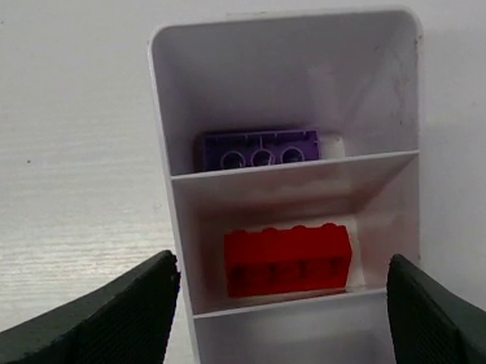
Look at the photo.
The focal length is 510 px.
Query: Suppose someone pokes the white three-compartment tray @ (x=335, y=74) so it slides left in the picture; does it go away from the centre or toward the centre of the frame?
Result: toward the centre
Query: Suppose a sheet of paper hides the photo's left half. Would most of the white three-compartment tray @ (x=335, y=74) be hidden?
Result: no
